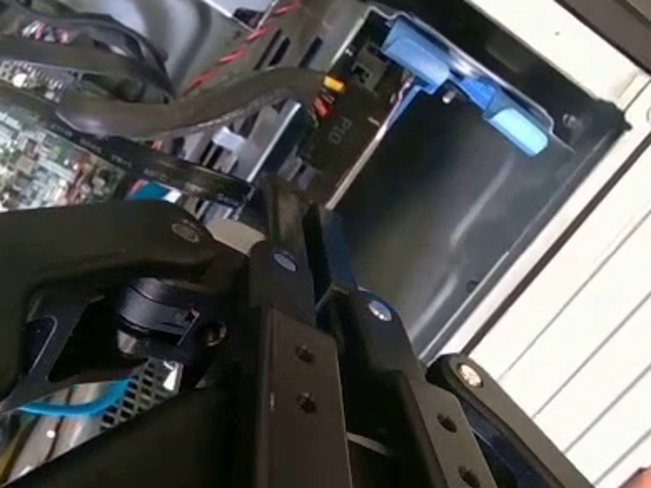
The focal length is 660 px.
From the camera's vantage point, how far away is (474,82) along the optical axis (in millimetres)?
181

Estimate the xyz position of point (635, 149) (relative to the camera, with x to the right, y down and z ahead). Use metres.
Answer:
(0.075, -0.023, 0.167)

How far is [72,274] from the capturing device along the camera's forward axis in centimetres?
8.8

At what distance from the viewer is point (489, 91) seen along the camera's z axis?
0.178 m

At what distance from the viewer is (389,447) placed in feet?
0.315

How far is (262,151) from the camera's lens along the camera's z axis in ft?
0.608

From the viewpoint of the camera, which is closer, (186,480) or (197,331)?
(186,480)

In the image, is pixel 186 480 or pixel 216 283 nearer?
pixel 186 480

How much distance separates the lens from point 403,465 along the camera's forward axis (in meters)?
0.091

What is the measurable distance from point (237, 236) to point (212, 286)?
3.0 centimetres

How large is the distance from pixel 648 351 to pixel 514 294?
10.68 inches

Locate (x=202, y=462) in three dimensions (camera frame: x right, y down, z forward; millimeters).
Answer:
(-15, 26, 78)

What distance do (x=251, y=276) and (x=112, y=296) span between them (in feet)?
0.075

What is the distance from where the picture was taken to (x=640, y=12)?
15.1 cm

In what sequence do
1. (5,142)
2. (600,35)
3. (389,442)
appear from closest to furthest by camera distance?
(389,442) → (600,35) → (5,142)

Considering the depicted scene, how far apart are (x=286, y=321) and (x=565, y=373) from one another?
0.346m

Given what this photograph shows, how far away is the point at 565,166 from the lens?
7.07 inches

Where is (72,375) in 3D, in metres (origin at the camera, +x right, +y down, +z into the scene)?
(-0.039, 0.020, 0.098)

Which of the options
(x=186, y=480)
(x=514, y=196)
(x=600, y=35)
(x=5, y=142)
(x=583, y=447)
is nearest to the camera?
(x=186, y=480)

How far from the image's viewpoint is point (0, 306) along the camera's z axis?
75mm

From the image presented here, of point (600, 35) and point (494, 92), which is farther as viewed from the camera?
point (494, 92)

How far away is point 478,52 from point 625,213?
0.770 ft

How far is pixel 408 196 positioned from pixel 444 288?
5.9 cm
